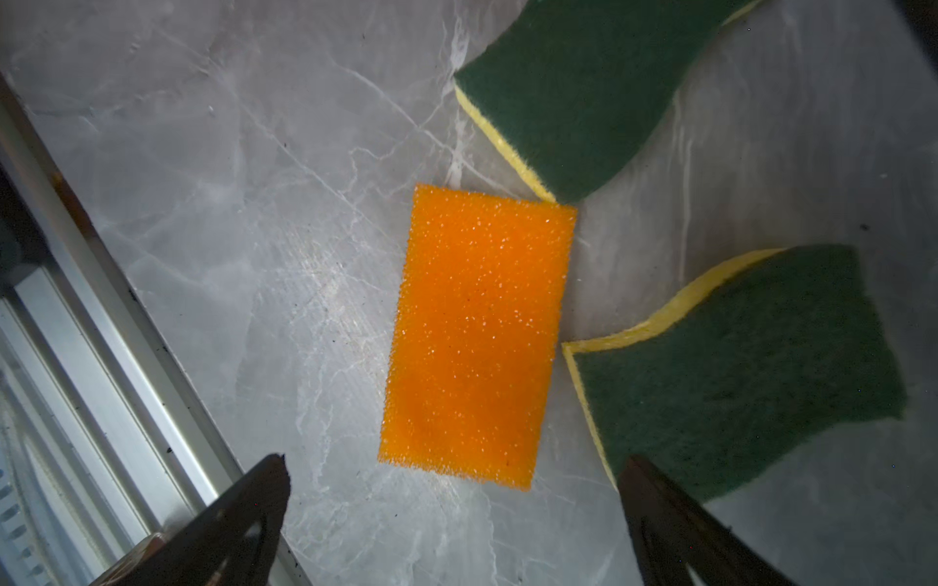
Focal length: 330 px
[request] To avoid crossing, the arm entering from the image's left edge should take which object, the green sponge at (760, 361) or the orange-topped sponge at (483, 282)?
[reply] The orange-topped sponge.
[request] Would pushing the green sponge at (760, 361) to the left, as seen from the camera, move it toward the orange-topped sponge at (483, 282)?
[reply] Yes.
